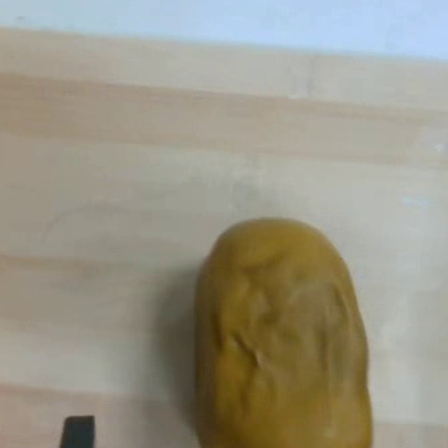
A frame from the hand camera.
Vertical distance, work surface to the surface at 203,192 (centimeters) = 0
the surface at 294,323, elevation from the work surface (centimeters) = 6
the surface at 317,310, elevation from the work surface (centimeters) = 6
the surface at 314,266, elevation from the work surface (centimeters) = 5
